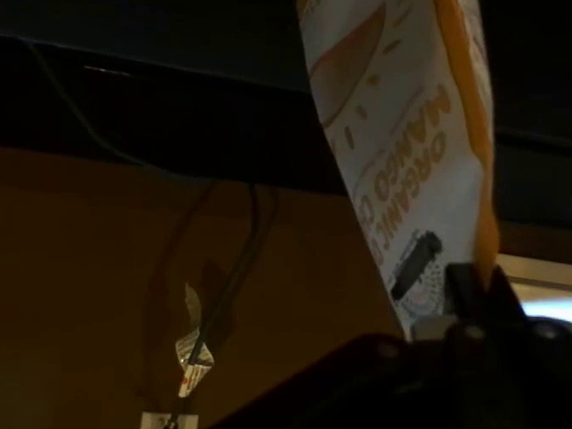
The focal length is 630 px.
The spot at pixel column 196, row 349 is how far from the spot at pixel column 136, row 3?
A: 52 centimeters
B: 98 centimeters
A
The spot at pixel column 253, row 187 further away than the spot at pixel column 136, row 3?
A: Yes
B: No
A
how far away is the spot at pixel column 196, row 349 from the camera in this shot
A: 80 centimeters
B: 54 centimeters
A
